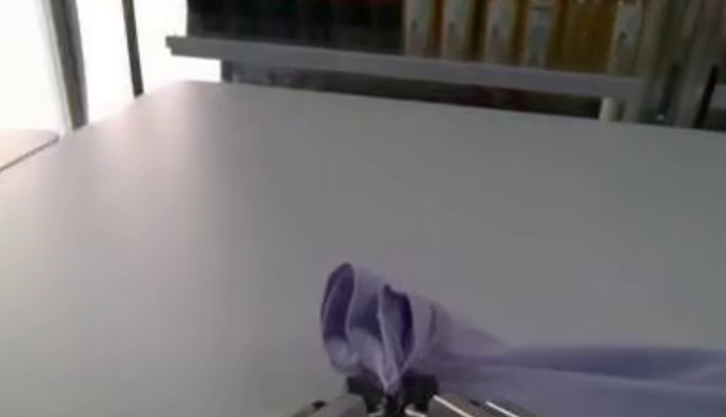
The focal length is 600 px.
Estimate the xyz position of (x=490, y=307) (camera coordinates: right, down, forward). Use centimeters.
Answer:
(6.8, 5.3, 31.7)

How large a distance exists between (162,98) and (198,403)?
41.2cm

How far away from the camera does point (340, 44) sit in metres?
1.11

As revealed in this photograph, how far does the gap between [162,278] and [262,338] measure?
7.5cm

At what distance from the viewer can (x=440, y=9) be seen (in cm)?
106.4

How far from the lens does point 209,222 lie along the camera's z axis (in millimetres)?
378

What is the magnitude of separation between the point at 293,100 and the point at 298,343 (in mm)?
369

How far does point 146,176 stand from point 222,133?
3.87 inches

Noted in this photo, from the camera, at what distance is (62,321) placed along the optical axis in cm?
28.2

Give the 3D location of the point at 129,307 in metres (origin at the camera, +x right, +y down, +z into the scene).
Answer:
(-0.117, 0.050, 0.296)

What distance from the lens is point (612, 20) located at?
3.364 feet

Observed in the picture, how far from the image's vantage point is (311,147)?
1.626 ft

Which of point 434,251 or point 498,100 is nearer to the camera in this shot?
point 434,251

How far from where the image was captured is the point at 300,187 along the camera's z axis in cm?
42.9

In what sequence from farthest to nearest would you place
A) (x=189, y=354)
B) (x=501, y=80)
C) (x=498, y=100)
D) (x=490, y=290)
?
1. (x=498, y=100)
2. (x=501, y=80)
3. (x=490, y=290)
4. (x=189, y=354)

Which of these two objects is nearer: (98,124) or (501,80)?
(98,124)

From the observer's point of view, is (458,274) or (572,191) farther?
(572,191)

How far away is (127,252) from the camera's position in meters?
0.34

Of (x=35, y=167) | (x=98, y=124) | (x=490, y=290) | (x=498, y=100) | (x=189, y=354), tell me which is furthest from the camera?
(x=498, y=100)

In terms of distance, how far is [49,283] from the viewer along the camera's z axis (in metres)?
0.31

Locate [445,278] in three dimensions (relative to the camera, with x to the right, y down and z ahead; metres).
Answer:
(0.047, 0.040, 0.340)

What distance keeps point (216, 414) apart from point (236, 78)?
1267 millimetres

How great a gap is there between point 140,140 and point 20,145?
0.09 metres
